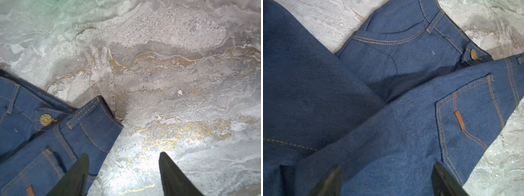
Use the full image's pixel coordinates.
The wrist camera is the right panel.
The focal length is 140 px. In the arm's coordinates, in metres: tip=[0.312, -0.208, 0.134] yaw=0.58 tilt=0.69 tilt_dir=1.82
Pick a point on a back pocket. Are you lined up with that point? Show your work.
Back pocket: pixel (470, 117)
Spot straight below the gripper: (363, 142)
Offset right in the image ≈ 0.171 m
Offset up in the image ≈ 0.034 m
Image right, in the arm's axes = (cos(yaw), sin(yaw)) = (cos(0.58), sin(0.58)) = (0.836, 0.548)
Image up, in the arm's axes = (-sin(yaw), cos(yaw)) = (-0.548, 0.836)
Move = offset right × image right + offset up × image up = 0.171 × (0.836, 0.548) + 0.034 × (-0.548, 0.836) = (0.124, 0.122) m
New position = tip + move = (0.312, -0.208) + (0.124, 0.122) = (0.436, -0.086) m
Distance to move = √(0.124² + 0.122²) = 0.174 m
Lined up (within 0.02 m)? 0.174 ≥ 0.02, so no
